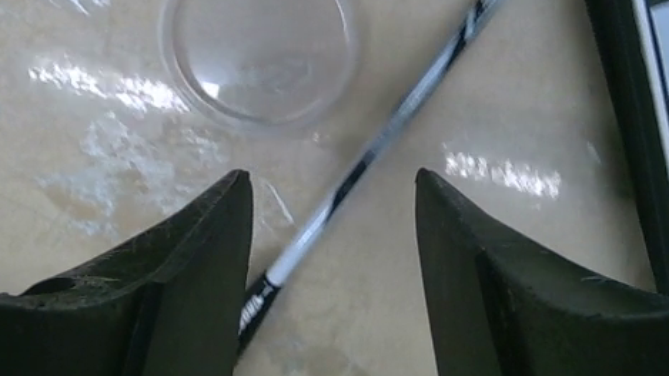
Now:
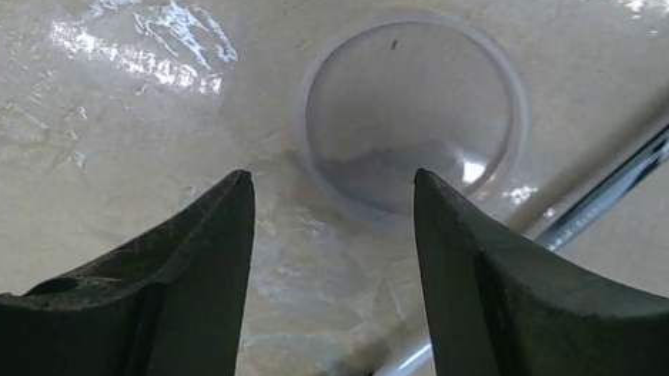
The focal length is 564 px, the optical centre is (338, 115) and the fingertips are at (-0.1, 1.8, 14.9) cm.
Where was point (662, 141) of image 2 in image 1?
[464, 26]
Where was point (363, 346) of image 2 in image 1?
[260, 250]
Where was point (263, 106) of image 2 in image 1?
[138, 42]
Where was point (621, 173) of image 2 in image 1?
[437, 59]
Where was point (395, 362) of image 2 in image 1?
[285, 256]
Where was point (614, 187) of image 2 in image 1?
[430, 71]
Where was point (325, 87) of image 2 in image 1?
[187, 18]
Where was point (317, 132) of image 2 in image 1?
[187, 58]
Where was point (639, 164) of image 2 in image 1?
[449, 49]
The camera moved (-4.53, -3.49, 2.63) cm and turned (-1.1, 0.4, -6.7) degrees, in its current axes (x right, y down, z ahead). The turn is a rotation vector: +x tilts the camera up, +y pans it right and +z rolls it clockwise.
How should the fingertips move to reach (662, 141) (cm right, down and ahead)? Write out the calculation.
In image 1: (464, 26)
Lens distortion: small
Corrected for the turn = (464, 26) rotated by (1.1, -0.4, 6.7) degrees = (470, 30)
Parallax in x = 470 - 662 = -192 px
Pixels from centre = 470 - 338 = 132 px
Depth = (focal length * move right - pixels from centre * move ahead) / parallax = (564 * (-4.53) - 132 * 2.63) / (-192) = (-2554.92 - 347.16) / (-192) = -2902.08 / (-192) = 15.1 cm
Right of the camera = (x - centre x) * depth / focal length = (662 - 338) * 15.1 / 564 = 8.7 cm
Down from the camera = (y - centre y) * depth / focal length = (141 - 115) * 15.1 / 564 = 0.7 cm
Offset = (right, down, depth) - fingertips = (8.7, 0.7, 15.1) - (-0.1, 1.8, 14.9) = (8.8, -1.1, 0.2) cm
Between the fingers? no
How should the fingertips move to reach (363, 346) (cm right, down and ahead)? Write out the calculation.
In image 1: (260, 250)
Lens distortion: small
Corrected for the turn = (260, 250) rotated by (1.1, -0.4, 6.7) degrees = (242, 229)
Parallax in x = 242 - 363 = -121 px
Pixels from centre = 242 - 338 = -96 px
Depth = (focal length * move right - pixels from centre * move ahead) / parallax = (564 * (-4.53) - (-96) * 2.63) / (-121) = (-2554.92 - (-252.48)) / (-121) = -2302.44 / (-121) = 19.0 cm
Right of the camera = (x - centre x) * depth / focal length = (363 - 338) * 19.0 / 564 = 0.8 cm
Down from the camera = (y - centre y) * depth / focal length = (346 - 115) * 19.0 / 564 = 7.8 cm
Offset = (right, down, depth) - fingertips = (0.8, 7.8, 19.0) - (-0.1, 1.8, 14.9) = (0.9, 6.0, 4.1) cm
Between the fingers? no
